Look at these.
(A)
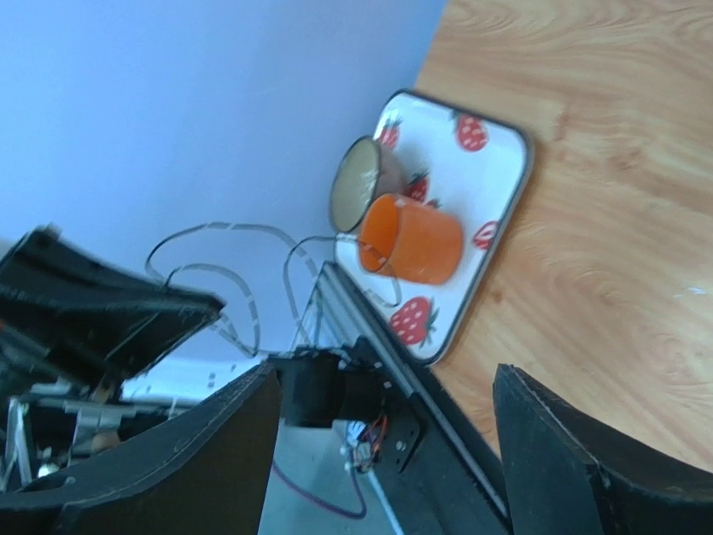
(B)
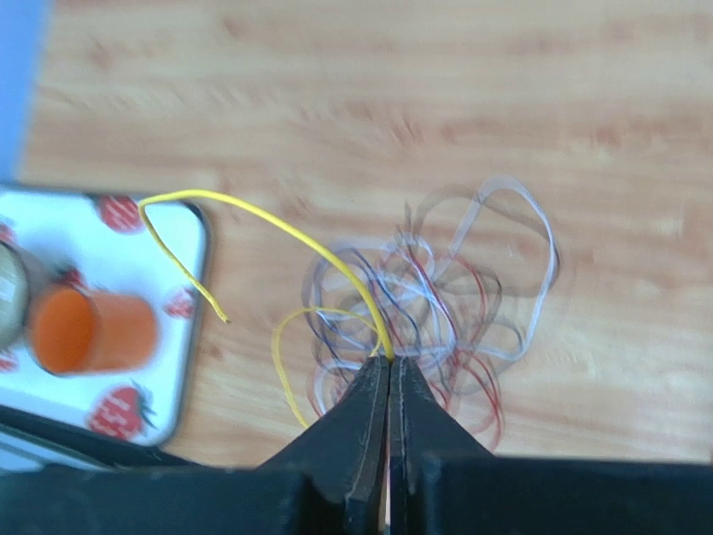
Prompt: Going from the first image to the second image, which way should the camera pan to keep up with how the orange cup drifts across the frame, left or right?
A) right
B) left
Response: B

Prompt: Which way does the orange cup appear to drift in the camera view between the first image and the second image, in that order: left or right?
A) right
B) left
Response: B

